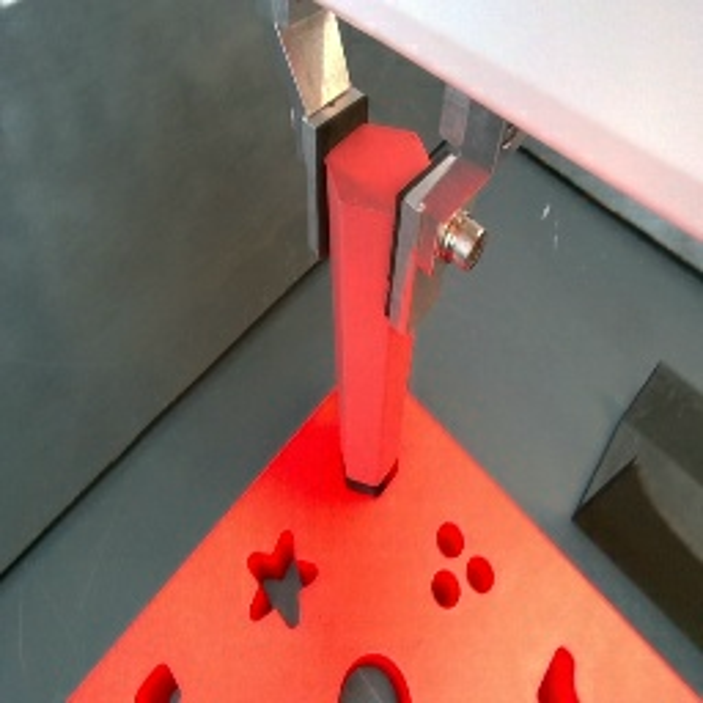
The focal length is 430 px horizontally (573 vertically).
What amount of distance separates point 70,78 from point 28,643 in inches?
10.30

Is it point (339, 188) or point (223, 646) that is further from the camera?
point (223, 646)

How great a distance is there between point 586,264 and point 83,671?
1.465 ft

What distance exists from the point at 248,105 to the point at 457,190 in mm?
269

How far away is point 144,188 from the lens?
296mm

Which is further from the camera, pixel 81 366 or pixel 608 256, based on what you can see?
pixel 608 256

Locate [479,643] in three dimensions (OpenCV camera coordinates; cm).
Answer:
(6.8, 10.9, 21.5)

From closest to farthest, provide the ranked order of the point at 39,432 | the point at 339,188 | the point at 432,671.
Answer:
1. the point at 339,188
2. the point at 432,671
3. the point at 39,432

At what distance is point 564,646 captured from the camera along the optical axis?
0.215m

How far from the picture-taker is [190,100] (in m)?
0.308

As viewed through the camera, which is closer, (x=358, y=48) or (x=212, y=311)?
(x=212, y=311)

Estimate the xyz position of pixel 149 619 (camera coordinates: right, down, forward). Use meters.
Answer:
(-0.099, 0.101, 0.218)

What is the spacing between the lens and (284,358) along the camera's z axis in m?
0.342

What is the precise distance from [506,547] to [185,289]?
0.816ft

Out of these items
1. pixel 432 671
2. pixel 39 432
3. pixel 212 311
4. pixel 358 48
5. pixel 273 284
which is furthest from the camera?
pixel 358 48

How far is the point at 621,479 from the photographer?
242mm

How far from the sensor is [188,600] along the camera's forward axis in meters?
0.222

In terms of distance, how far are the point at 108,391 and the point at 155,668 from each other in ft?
0.470

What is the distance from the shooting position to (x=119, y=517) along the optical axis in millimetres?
288

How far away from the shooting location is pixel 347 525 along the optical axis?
0.239 metres

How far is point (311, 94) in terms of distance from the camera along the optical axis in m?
0.125

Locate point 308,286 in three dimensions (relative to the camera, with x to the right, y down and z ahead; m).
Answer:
(-0.030, -0.044, 0.373)

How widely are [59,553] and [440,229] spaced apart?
29.6 centimetres
